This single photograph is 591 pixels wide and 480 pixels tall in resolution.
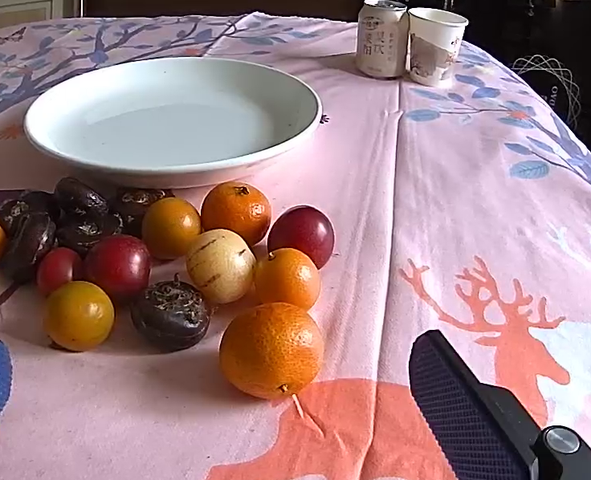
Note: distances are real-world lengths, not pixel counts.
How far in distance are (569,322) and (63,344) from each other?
28.7cm

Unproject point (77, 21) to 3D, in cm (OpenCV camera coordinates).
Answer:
(-36.4, -37.4, 72.6)

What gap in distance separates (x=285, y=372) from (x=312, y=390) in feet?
0.11

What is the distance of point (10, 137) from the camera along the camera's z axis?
1.338 ft

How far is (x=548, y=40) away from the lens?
1.19 metres

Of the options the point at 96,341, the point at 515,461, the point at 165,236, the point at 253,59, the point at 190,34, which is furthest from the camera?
the point at 190,34

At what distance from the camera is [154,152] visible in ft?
1.26

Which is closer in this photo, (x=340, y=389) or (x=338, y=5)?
(x=340, y=389)

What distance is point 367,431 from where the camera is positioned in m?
0.21

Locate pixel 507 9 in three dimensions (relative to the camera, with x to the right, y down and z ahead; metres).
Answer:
(0.598, -0.599, 1.152)

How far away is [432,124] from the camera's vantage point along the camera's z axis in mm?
470

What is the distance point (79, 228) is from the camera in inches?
11.18

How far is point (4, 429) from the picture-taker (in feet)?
0.61

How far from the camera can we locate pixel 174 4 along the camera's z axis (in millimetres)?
1246

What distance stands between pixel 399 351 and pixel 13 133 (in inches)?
15.61

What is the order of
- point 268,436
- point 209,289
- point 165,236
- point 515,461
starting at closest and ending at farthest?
1. point 515,461
2. point 268,436
3. point 209,289
4. point 165,236

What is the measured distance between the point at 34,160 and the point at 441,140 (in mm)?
367

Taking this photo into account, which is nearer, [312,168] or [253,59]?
[312,168]

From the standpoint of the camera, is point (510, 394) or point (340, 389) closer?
point (510, 394)

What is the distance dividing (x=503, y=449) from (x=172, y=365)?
18.7 cm

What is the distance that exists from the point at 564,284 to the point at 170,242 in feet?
0.84

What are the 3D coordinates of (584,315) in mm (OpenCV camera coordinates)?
(184, 50, 272)

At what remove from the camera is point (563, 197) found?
36.8 centimetres
